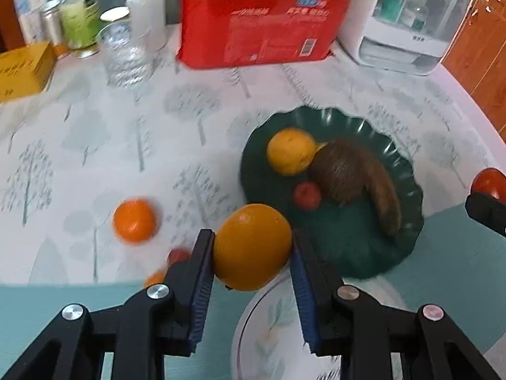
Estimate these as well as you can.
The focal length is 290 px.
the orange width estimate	3.6 cm
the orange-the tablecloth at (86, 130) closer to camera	the orange
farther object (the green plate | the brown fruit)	the green plate
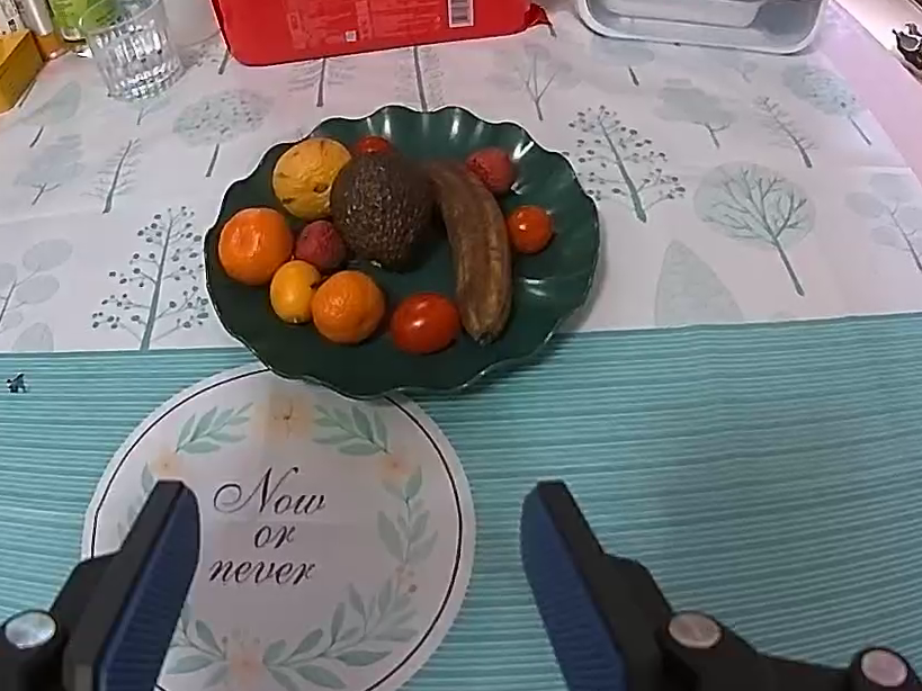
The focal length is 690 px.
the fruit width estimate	6.4 cm
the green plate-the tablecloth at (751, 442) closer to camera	the tablecloth
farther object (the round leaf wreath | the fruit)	the fruit
